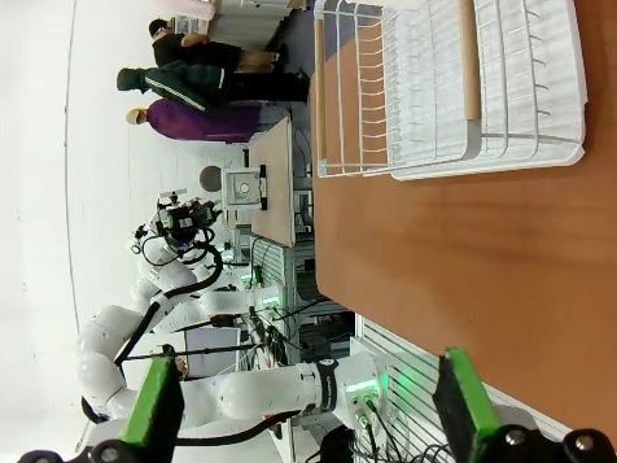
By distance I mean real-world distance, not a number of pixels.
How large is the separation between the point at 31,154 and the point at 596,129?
4430 mm

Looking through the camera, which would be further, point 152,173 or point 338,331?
point 152,173

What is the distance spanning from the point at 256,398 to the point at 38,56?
166.89 inches

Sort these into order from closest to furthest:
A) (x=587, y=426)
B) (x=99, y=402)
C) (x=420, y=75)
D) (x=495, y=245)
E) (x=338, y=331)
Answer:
(x=587, y=426), (x=495, y=245), (x=420, y=75), (x=99, y=402), (x=338, y=331)

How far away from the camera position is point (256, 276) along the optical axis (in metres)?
2.783

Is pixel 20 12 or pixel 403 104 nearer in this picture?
pixel 403 104

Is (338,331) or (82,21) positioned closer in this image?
(338,331)

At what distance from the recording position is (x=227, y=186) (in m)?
2.616

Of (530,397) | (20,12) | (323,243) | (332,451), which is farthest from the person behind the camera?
(20,12)

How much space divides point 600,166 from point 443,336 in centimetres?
36.4

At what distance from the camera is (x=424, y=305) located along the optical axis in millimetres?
721

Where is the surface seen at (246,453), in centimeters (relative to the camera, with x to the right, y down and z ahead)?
(-55.4, 196.3, 384.5)

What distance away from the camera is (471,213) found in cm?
59.6

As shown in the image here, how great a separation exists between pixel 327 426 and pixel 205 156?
2.893m

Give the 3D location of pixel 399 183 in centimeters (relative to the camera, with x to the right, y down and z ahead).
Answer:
(15.7, -8.3, 79.6)

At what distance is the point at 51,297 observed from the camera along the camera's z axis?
149.27 inches

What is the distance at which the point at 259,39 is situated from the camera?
455.0 cm

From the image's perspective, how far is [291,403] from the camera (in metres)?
1.034

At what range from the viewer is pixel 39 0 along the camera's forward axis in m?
3.728

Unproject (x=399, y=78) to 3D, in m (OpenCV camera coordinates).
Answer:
(0.155, -0.262, 0.767)

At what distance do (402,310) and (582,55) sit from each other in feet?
1.717

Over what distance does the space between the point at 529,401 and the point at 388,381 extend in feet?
1.948

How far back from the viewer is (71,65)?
389.2 cm
